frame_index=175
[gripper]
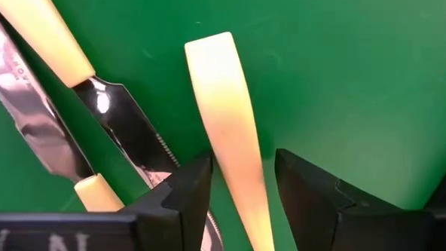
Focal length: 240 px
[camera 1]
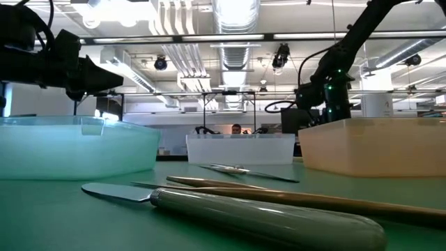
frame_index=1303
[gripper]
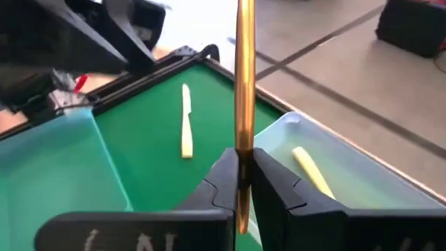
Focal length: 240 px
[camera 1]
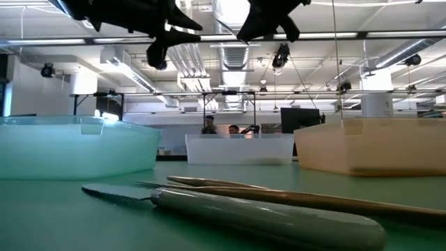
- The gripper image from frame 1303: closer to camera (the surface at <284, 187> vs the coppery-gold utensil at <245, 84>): the surface at <284, 187>
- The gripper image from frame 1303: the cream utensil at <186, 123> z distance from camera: 492 mm
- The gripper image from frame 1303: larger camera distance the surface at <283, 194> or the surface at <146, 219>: the surface at <283, 194>
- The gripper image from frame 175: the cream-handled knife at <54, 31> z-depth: 79 mm
